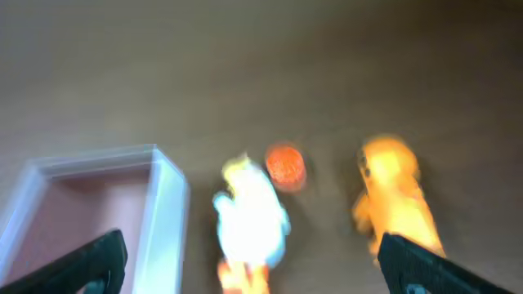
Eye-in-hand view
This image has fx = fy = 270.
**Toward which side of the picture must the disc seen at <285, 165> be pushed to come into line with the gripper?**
left

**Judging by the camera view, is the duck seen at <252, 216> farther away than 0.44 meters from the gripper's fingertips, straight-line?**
Nope.

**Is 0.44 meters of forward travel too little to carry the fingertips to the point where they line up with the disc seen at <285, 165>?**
Nope.

